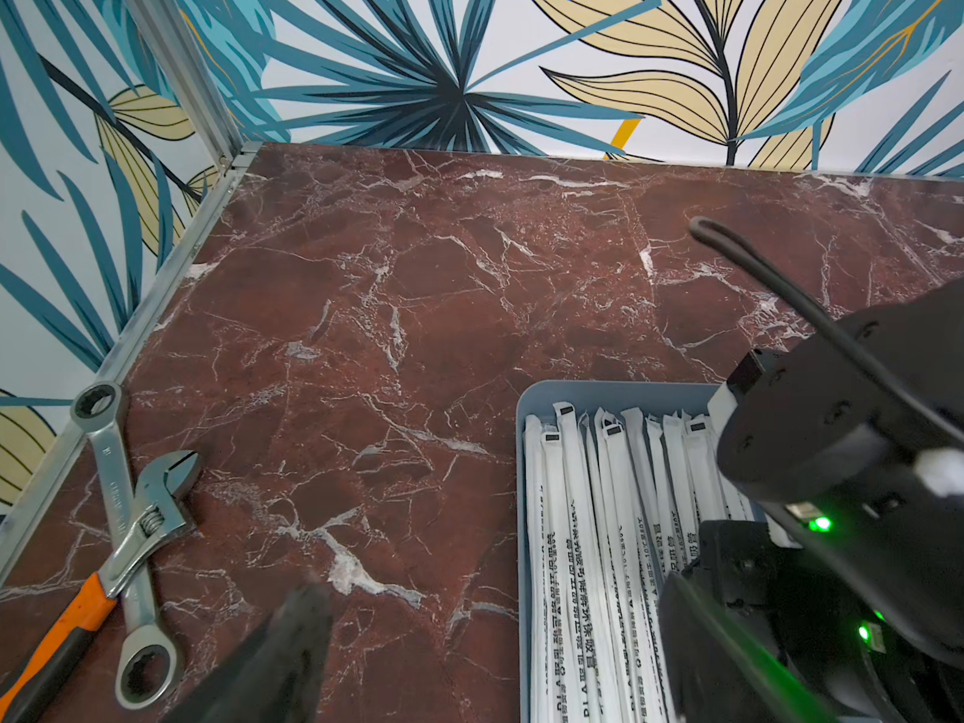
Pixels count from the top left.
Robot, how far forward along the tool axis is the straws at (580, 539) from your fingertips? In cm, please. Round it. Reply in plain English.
The gripper's remaining advance to be level with the straws at (580, 539) is 13 centimetres.
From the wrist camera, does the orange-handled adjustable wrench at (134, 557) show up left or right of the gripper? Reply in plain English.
To grasp the orange-handled adjustable wrench at (134, 557), the jaws have to slide left.
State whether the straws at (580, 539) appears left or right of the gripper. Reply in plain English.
From the hand's current position, the straws at (580, 539) is to the right.
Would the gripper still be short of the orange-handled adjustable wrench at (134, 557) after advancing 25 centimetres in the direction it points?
nope
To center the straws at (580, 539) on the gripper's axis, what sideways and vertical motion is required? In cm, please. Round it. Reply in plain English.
In the tool frame, pointing the fingers straight at the straws at (580, 539) calls for a shift of 6 centimetres right and 13 centimetres down.
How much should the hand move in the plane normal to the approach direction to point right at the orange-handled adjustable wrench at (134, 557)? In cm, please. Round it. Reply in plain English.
Aligning the claw with the orange-handled adjustable wrench at (134, 557) in the gripper's frame takes 23 centimetres left and 13 centimetres down.
